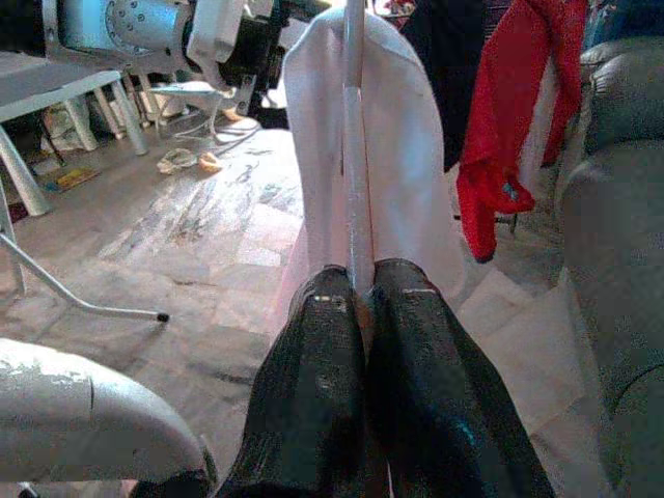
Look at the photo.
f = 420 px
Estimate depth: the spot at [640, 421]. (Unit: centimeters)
around 44.6 cm
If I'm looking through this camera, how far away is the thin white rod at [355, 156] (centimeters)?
around 11.2 cm
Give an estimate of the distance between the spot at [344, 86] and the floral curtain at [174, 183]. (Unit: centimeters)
floral curtain not found
